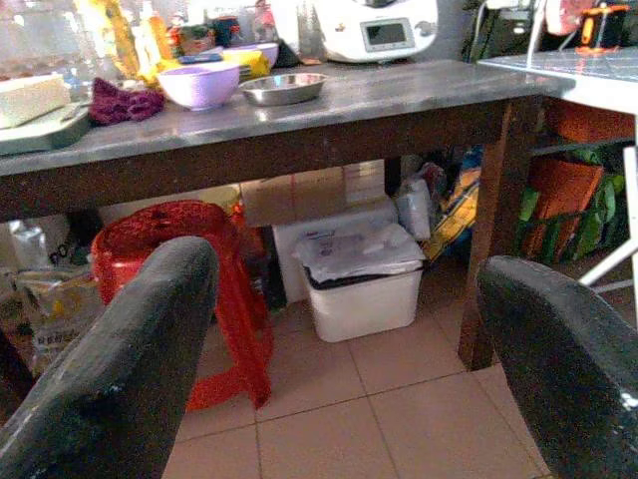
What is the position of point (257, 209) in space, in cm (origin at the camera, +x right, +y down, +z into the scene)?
(-18.4, -9.1, 117.2)

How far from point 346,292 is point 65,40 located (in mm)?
964

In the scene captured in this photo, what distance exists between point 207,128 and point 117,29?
64.2 centimetres

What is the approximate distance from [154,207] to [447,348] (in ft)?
2.816

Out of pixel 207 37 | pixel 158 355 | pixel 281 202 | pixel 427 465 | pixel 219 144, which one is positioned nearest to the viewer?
pixel 158 355

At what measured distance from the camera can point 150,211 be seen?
96.0 cm

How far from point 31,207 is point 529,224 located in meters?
1.187

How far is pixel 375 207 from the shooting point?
122.4 centimetres

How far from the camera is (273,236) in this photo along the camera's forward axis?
4.012ft

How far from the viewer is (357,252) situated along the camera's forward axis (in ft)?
3.616

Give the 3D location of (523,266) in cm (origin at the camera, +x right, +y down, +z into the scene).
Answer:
(4.5, 0.6, 9.0)

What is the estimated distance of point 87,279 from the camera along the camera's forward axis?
1.007 m

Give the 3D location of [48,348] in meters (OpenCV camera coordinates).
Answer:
(-0.741, 0.293, 1.092)

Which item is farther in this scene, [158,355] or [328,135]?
[328,135]

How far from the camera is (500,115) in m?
0.686

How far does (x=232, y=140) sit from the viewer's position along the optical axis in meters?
0.595

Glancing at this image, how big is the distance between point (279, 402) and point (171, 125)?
728 millimetres

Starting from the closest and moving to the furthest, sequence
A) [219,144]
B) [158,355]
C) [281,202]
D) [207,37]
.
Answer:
[158,355]
[219,144]
[207,37]
[281,202]

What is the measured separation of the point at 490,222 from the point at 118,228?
2.623 ft

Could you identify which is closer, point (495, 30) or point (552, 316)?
point (552, 316)

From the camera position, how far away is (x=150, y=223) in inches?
35.95

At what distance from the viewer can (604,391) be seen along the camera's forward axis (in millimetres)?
60

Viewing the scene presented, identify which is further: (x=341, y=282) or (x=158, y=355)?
(x=341, y=282)
